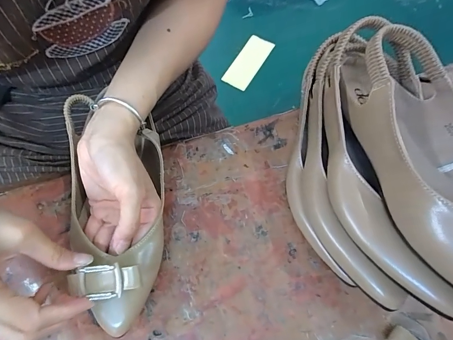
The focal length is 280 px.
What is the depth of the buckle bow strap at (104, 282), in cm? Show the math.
Edges: (68, 286), (140, 278)
Actual size ~ 5.9 cm
Size in the image = sqrt((140 - 68)**2 + (286 - 278)**2) = 72 px
Distance = focal length * actual size / size in the image = 280 * 5.9 / 72 = 22.9 cm
